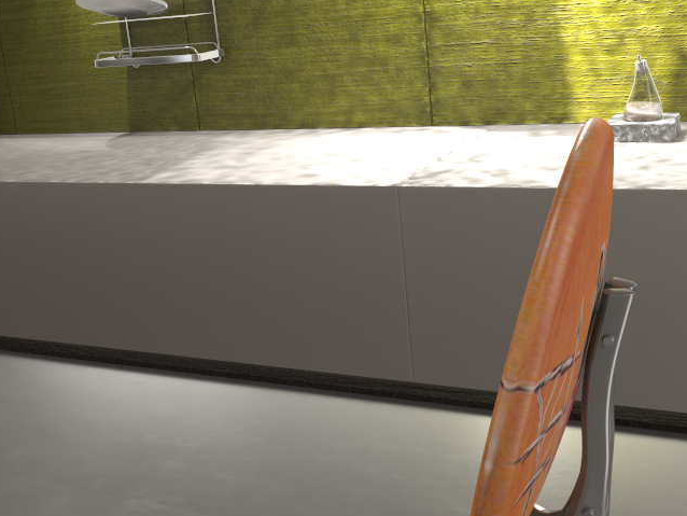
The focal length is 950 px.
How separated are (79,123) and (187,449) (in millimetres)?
1720

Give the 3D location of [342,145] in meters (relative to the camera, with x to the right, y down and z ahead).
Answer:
(0.00, -0.20, 1.67)

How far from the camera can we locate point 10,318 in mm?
1748

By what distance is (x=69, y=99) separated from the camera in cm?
213

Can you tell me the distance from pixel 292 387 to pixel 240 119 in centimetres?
140

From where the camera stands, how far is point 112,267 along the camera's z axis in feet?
5.26

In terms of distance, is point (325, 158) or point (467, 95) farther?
point (467, 95)

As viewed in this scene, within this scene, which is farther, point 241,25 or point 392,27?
point 241,25

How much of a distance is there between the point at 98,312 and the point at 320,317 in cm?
44

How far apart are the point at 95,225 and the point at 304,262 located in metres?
0.40

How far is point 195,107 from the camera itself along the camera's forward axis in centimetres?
199

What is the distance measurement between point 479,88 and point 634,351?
638 mm

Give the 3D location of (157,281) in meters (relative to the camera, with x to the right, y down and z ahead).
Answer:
(-0.31, 0.04, 1.57)

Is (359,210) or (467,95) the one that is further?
(467,95)

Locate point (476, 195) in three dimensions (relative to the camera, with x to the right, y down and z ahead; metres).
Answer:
(0.18, -0.08, 1.29)

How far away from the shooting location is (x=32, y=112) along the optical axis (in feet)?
7.17

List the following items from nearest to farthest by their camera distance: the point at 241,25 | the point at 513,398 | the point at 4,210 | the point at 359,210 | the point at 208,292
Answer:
the point at 513,398
the point at 359,210
the point at 208,292
the point at 4,210
the point at 241,25

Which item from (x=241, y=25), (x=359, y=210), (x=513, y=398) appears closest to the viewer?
(x=513, y=398)

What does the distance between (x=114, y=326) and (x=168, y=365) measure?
102 cm

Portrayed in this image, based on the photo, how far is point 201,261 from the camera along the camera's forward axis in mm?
1519

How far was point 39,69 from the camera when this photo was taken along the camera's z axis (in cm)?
214

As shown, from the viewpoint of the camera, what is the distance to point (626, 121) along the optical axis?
58.8 inches

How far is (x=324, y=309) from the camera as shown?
1.45 meters
